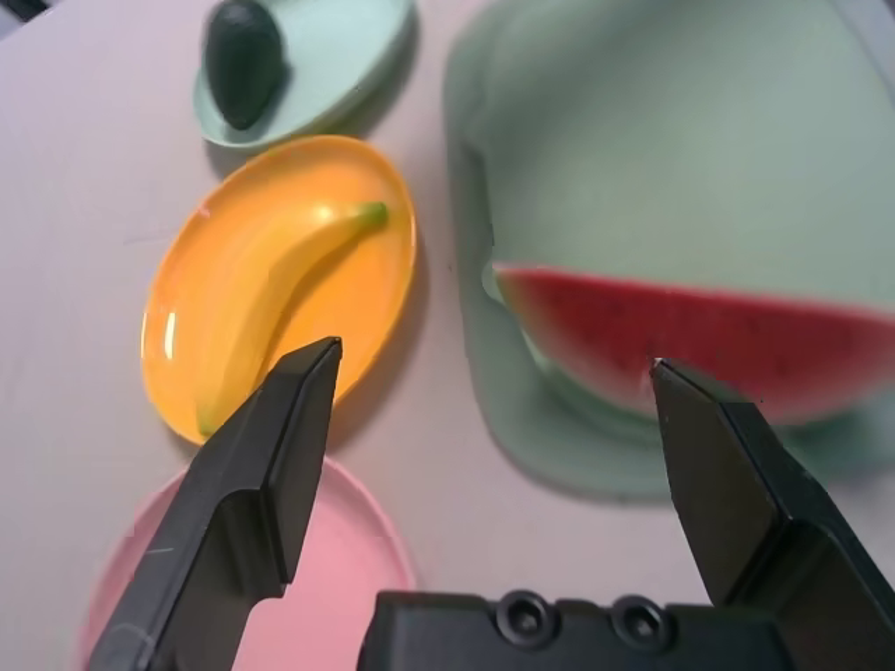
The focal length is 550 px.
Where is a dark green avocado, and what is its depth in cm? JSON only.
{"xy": [244, 41], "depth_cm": 37.2}
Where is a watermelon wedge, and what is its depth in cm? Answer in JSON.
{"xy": [806, 359], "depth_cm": 15.0}
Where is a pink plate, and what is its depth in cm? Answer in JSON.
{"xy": [312, 628], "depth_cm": 24.7}
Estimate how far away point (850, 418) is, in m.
0.20
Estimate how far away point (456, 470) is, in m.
0.25
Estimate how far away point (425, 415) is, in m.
0.27
